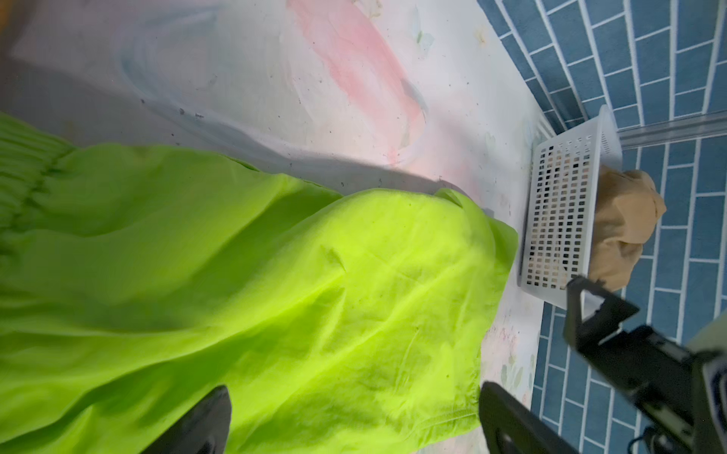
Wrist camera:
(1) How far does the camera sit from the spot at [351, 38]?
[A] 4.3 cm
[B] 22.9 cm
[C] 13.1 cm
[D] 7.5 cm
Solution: [B] 22.9 cm
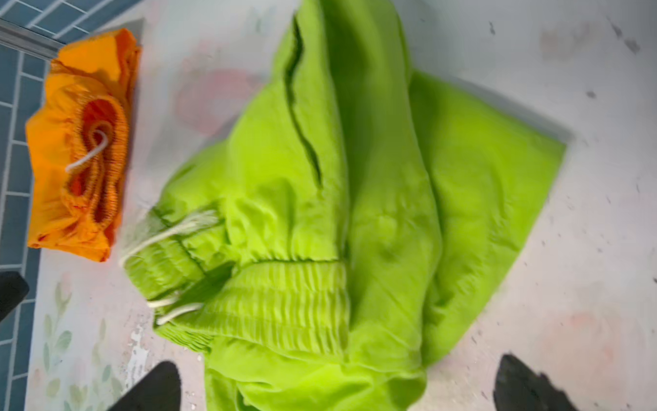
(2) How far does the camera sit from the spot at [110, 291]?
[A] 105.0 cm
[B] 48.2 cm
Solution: [B] 48.2 cm
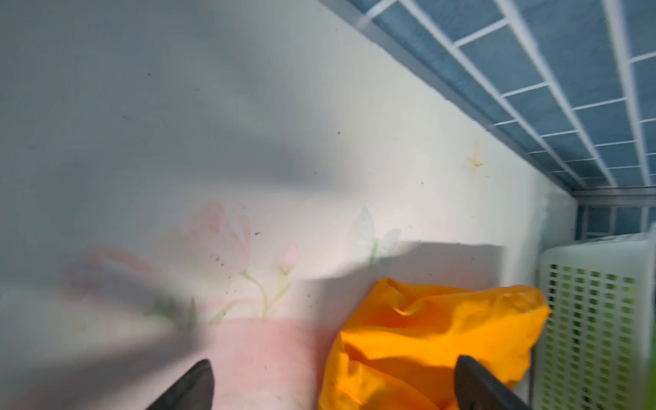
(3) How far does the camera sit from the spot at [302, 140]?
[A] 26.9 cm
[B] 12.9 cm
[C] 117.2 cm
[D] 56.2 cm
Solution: [B] 12.9 cm
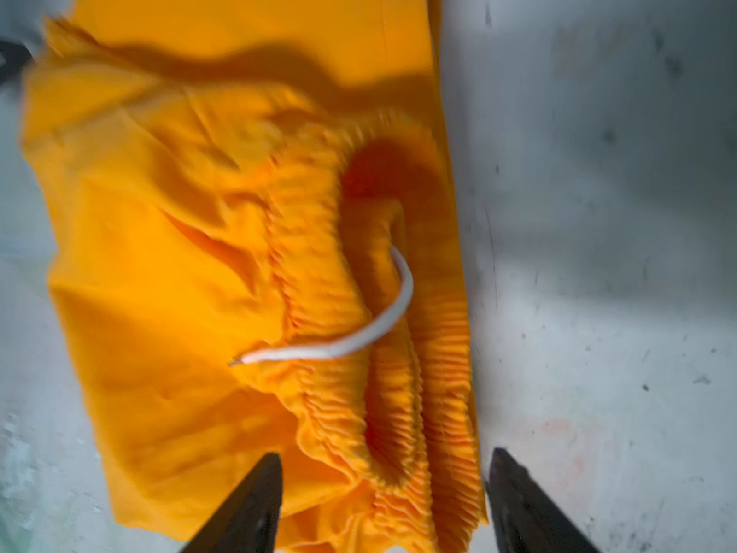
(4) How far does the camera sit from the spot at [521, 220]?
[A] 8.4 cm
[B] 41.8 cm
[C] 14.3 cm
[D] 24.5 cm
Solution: [C] 14.3 cm
